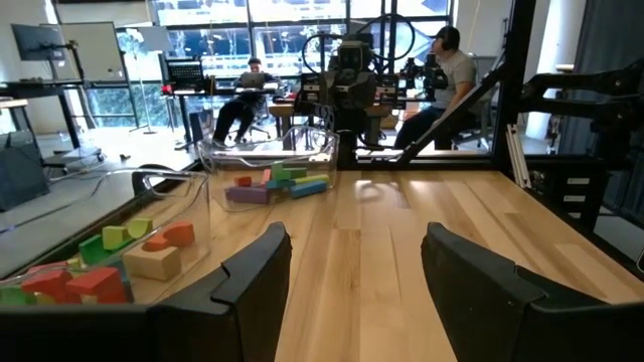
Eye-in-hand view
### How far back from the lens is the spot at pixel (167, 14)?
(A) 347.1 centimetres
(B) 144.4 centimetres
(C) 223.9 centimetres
A

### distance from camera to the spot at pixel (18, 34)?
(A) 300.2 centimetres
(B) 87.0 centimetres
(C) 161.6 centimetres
A

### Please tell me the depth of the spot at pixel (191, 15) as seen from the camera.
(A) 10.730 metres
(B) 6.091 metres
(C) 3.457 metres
C

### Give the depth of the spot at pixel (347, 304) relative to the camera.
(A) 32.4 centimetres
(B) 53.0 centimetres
A

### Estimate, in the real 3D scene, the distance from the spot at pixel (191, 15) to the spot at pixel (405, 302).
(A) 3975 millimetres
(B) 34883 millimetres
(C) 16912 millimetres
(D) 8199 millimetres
A

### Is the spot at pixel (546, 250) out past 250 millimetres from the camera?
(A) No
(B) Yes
B

